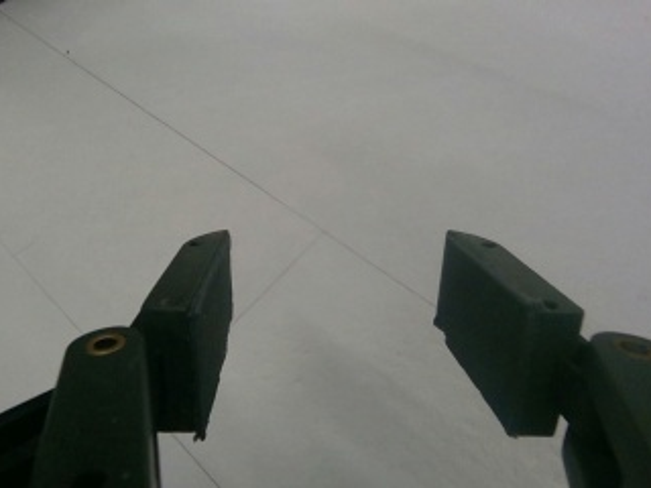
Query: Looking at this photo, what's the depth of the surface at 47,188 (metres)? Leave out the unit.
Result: 0.197
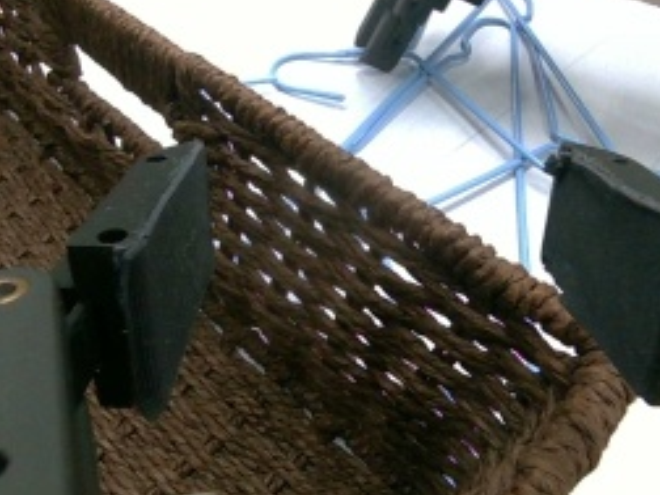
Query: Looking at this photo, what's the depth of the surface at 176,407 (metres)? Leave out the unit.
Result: 0.216
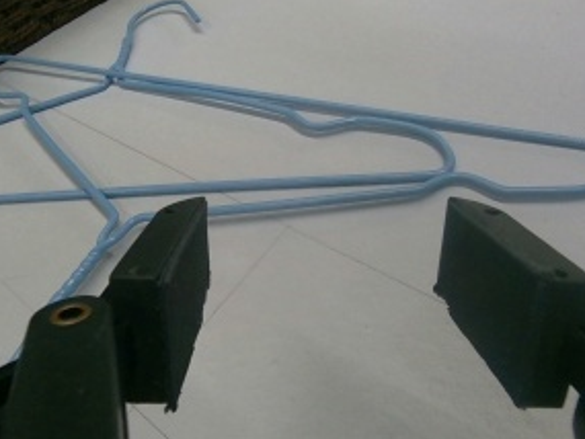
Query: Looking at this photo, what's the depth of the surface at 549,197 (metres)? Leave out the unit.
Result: 0.186
